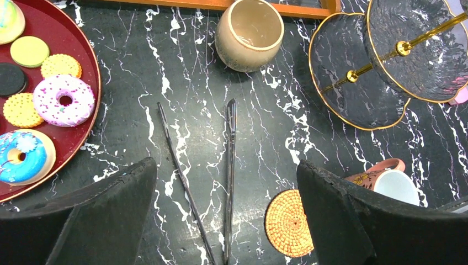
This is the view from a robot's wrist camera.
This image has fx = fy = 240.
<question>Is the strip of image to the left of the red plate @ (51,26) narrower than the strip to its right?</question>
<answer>yes</answer>
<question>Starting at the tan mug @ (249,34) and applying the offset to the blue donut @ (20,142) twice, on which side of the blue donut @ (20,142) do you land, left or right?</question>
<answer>left</answer>
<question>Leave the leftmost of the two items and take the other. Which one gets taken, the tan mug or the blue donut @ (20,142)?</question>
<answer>the tan mug</answer>
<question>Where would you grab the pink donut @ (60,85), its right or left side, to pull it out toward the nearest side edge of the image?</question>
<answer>left</answer>
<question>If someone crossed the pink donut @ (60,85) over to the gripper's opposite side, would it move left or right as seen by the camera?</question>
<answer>right</answer>
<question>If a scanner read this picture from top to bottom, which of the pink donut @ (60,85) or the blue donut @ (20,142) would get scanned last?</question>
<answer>the blue donut</answer>
